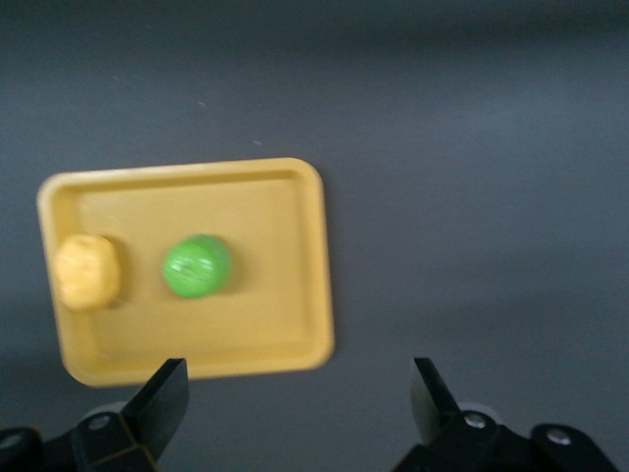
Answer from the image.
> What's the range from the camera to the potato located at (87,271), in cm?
44.0
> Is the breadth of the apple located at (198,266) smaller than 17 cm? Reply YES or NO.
YES.
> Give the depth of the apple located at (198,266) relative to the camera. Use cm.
43.1
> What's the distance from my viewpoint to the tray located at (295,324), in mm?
504
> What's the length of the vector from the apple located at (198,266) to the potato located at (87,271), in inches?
5.2
